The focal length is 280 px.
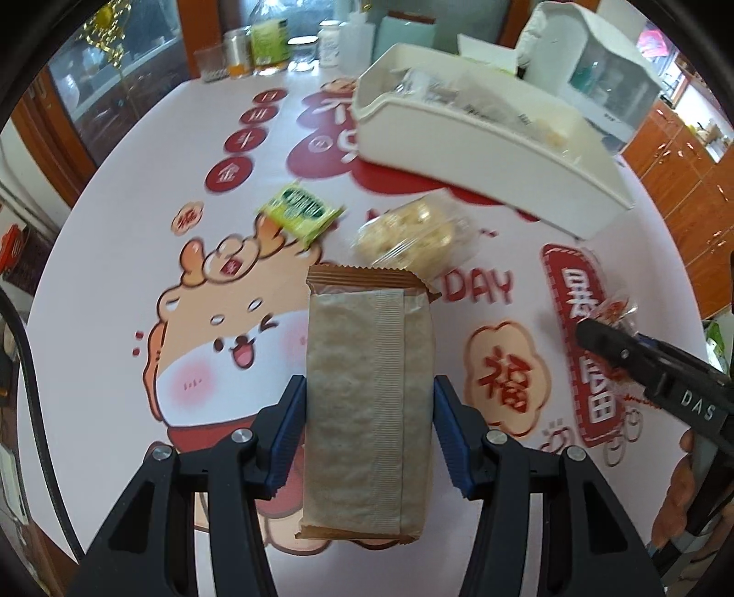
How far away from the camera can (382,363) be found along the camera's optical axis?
11.2 centimetres

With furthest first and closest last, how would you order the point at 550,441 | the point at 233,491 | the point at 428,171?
1. the point at 428,171
2. the point at 550,441
3. the point at 233,491

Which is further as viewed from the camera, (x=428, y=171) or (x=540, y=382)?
(x=428, y=171)

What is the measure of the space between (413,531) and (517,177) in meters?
0.283

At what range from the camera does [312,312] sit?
0.121m

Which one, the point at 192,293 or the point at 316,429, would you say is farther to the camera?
the point at 192,293

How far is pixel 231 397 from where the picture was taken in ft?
0.559

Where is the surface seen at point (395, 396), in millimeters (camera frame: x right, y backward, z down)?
(12, -107, 33)

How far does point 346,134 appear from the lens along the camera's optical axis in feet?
0.931

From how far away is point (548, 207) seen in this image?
23.5cm

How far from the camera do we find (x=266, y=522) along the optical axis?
0.140m

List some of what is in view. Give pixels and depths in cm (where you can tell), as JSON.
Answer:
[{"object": "red-printed wrapper", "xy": [615, 312]}, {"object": "small green packet", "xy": [301, 211], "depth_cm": 21.1}, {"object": "long brown wafer packet", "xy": [369, 404], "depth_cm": 10.7}]

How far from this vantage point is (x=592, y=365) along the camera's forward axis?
0.199 metres

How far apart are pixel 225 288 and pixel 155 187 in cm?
19.3

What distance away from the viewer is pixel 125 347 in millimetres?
172

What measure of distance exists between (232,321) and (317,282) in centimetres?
10.1

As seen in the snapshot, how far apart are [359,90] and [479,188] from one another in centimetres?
15.2

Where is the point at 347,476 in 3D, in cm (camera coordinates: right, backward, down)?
(-0.7, -9.9, 6.6)
